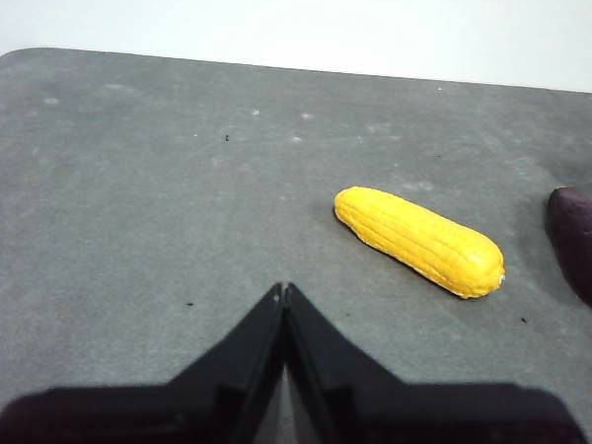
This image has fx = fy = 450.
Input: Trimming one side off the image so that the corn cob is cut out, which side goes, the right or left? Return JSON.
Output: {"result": "right"}
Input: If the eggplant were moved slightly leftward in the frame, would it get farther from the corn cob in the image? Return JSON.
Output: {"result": "no"}
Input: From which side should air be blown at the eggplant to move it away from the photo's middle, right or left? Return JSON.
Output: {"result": "left"}
